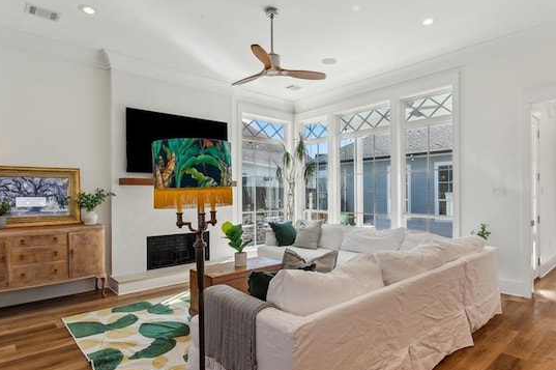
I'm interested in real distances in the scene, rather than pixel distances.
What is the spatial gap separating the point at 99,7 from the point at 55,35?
1094 mm

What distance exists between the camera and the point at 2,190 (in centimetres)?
401

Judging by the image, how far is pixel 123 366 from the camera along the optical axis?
2523mm

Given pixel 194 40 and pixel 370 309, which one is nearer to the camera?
pixel 370 309

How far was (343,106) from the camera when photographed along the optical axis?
610 cm

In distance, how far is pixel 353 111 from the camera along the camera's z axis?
19.9ft

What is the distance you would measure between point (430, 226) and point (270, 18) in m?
3.68

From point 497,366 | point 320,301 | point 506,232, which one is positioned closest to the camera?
point 320,301

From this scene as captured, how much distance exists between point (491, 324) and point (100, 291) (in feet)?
15.1

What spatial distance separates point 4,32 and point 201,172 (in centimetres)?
412

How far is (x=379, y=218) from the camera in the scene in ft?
18.7

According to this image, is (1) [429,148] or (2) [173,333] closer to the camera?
(2) [173,333]

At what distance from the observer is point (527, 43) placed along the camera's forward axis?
12.7 ft

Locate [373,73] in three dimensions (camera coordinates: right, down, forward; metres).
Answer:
(1.54, -1.79, 5.27)

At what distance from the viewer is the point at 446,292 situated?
8.29 feet

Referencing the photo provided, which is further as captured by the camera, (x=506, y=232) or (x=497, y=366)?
(x=506, y=232)

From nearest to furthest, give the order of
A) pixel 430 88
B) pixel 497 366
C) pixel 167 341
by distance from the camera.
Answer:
pixel 497 366
pixel 167 341
pixel 430 88

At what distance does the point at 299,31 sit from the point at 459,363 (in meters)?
3.69

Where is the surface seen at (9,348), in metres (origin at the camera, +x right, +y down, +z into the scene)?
(-2.32, 1.42, 2.93)

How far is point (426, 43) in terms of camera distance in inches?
164

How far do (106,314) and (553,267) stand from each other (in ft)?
21.7

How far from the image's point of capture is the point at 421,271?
7.80ft

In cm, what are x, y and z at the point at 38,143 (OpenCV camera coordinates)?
(-301, -52, 430)
